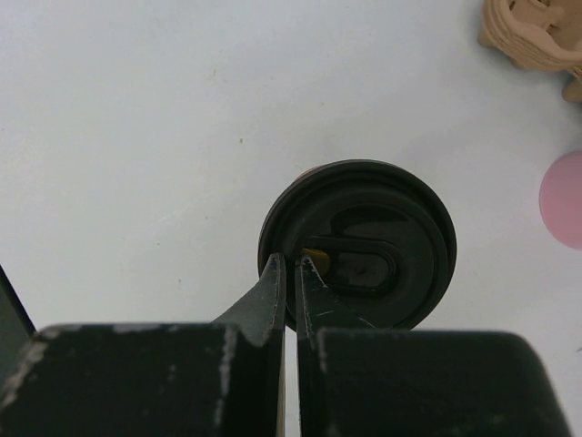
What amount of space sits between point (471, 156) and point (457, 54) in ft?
0.344

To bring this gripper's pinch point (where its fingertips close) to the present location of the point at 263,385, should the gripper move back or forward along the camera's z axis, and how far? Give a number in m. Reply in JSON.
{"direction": "back", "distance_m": 0.095}

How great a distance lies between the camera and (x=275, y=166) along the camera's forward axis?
13.45 inches

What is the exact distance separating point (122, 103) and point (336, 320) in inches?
12.97

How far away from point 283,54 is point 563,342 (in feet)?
1.343

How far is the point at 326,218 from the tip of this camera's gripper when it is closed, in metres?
0.023

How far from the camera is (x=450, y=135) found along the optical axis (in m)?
0.357

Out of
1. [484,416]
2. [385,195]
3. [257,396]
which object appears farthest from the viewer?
[385,195]

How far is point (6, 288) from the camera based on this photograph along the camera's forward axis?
12.55 inches

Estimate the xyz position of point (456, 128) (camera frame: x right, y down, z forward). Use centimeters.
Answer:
(16.3, -9.3, 35.8)

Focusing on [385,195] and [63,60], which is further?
[63,60]

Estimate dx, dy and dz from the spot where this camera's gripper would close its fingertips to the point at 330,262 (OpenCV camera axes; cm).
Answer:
(1.7, 0.2, 0.9)

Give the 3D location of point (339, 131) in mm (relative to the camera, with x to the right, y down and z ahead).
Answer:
(43, -87, 347)

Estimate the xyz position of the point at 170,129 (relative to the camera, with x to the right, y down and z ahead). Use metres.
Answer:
(-0.117, -0.086, 0.333)

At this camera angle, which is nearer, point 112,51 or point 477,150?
point 112,51

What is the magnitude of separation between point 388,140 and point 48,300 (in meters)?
0.355

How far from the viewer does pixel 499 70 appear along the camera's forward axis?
0.362 metres

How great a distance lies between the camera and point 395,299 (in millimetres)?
160

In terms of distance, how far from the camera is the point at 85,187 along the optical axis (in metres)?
0.326

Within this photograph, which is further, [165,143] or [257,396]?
[165,143]

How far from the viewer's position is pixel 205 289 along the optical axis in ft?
1.099

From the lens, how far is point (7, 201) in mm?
320

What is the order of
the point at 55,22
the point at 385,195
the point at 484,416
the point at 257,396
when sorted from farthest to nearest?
the point at 55,22, the point at 385,195, the point at 257,396, the point at 484,416

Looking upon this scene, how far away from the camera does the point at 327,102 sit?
0.347 m

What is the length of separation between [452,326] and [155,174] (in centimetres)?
32.6

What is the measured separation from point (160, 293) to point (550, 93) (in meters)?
0.442

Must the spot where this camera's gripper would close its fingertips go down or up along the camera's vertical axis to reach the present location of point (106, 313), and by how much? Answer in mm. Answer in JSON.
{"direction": "down", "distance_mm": 69}
